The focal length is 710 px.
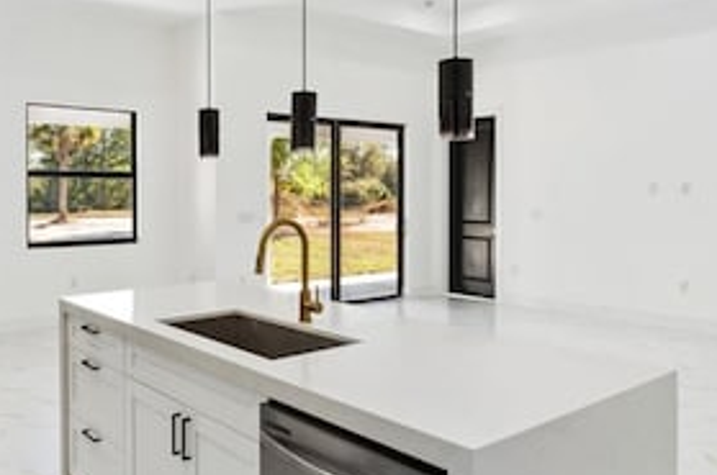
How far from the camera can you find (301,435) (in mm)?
1762

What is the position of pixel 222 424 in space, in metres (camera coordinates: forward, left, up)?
(2.07, 0.41, -0.55)

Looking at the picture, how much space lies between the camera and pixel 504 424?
155cm

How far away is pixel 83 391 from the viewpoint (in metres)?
2.86

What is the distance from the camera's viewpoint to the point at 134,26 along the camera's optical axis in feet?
22.8

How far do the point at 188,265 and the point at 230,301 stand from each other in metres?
4.47

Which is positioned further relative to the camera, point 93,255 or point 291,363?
point 93,255

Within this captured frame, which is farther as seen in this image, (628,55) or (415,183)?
(415,183)

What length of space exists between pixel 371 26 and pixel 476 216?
2.78 m

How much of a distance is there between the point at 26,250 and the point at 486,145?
17.8ft

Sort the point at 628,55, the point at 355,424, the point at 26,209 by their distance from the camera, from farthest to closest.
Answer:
the point at 628,55, the point at 26,209, the point at 355,424

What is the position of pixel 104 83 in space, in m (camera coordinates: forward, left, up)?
(6.73, 2.58, 1.56)

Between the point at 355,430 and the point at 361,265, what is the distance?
689 cm

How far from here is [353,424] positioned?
5.38ft

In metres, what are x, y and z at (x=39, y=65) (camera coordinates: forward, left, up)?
(6.25, 3.04, 1.64)

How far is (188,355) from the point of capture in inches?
84.4

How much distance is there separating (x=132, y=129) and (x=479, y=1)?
3.93 metres

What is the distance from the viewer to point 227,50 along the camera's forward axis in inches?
268

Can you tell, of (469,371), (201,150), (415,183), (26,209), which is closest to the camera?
(469,371)

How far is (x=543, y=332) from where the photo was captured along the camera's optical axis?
22.9 feet

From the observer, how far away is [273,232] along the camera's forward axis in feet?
9.12

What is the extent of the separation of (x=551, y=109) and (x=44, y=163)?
5.45 m

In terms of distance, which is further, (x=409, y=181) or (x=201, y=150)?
(x=409, y=181)
